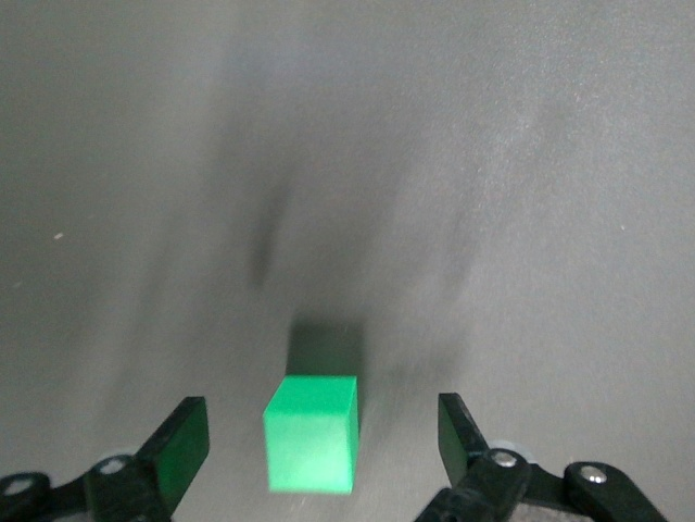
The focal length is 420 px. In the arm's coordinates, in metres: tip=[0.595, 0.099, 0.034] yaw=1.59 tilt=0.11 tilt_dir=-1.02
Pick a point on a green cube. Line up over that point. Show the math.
Green cube: at (312, 448)
Spot straight below the gripper: (326, 417)
Gap right in the picture ≈ -0.006 m
Gap up in the picture ≈ -0.013 m
Picture right, in the arm's axes = (cos(yaw), sin(yaw)) = (cos(1.59), sin(1.59)) = (-0.019, 1.000)
Picture up, in the arm's axes = (-sin(yaw), cos(yaw)) = (-1.000, -0.019)
Move = gap right × picture right + gap up × picture up = -0.006 × (-0.019, 1.000) + (-0.013) × (-1.000, -0.019) = (0.013, -0.006) m
Target = tip + move = (0.595, 0.099) + (0.013, -0.006) = (0.608, 0.093) m
Length of the move = √(0.013² + (-0.006)²) = 0.014 m
Lined up before the move (within 0.02 m)? 0.014 < 0.02, so yes
